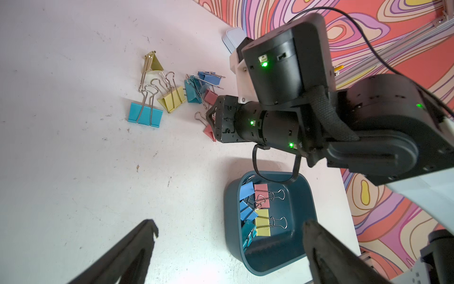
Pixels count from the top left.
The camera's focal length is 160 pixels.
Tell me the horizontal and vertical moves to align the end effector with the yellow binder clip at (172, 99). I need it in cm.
left: 10.9, up: 1.1
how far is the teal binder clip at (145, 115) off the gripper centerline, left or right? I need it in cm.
left: 14.5
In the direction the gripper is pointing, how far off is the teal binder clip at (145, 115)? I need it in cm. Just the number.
20.6
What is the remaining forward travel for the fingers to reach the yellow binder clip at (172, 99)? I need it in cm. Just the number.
25.4
